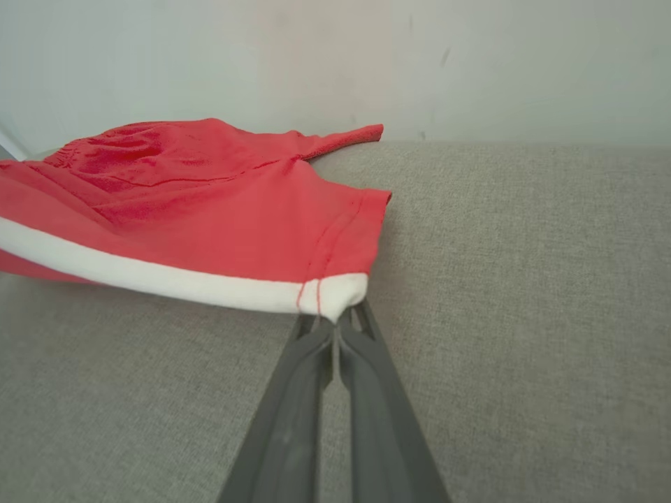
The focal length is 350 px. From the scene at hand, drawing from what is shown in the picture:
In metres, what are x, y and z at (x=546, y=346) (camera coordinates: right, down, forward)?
(0.086, 0.039, 0.137)

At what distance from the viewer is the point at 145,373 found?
0.175 m

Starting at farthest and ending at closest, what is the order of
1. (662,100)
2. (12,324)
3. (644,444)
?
(662,100)
(12,324)
(644,444)

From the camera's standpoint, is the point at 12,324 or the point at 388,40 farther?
the point at 388,40

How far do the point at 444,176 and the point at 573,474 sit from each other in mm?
169

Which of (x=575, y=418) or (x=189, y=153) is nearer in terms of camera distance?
(x=575, y=418)

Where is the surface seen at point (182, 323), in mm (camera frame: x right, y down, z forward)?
(-84, 39, 188)

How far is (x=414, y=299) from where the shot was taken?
0.164 metres

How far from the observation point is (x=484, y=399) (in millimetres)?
130

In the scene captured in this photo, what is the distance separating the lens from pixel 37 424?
6.86 inches

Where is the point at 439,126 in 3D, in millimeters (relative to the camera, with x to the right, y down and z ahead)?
(121, -146, 394)

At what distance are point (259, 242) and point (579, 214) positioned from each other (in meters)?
0.175

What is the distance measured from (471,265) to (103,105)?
0.699 meters

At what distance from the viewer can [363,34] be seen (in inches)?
13.61

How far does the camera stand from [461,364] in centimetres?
14.0

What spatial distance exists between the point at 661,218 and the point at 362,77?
1.033 feet

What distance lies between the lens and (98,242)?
0.556 ft

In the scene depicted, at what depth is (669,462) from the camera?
0.104 m

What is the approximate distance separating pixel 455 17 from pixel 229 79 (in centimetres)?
29.6

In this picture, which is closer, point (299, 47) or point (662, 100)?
point (662, 100)

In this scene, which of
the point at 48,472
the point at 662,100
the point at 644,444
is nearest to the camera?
the point at 644,444

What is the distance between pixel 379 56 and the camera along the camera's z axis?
35.8 cm

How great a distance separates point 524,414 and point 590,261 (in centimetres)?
8.2
